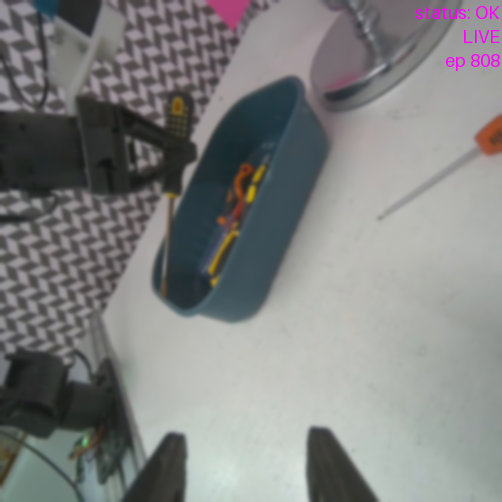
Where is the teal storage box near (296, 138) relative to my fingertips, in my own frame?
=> Right by 6.0 centimetres, up by 6.3 centimetres and forward by 22.0 centimetres
